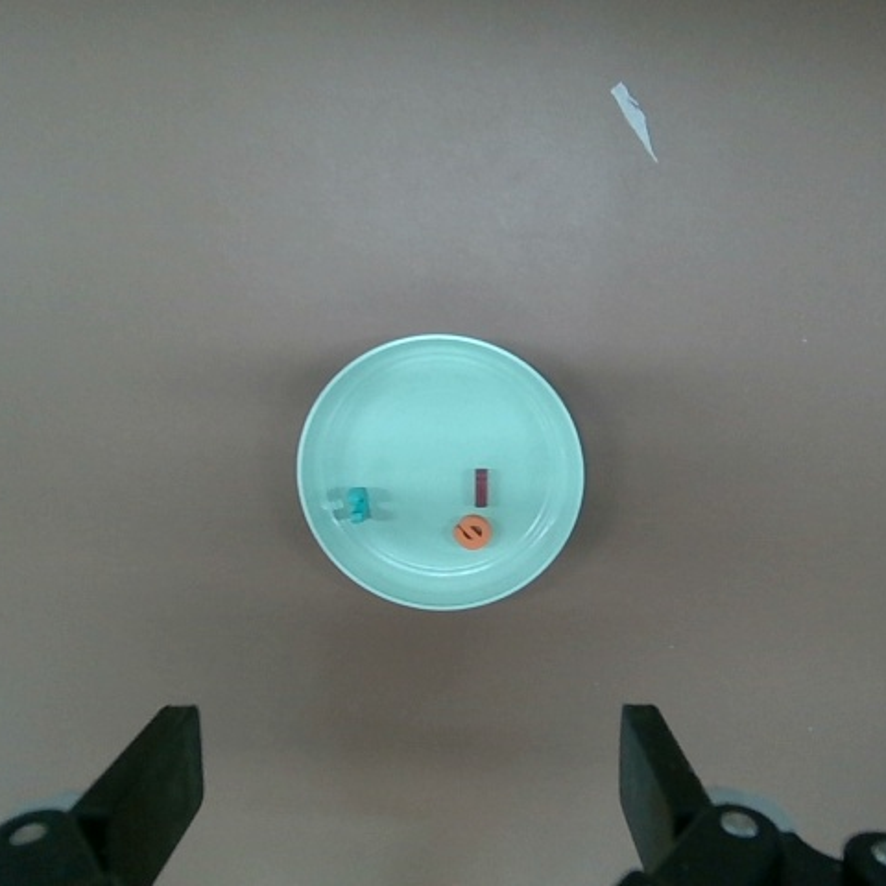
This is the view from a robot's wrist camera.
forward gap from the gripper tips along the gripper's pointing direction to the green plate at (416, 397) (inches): 13
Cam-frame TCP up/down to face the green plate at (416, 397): up
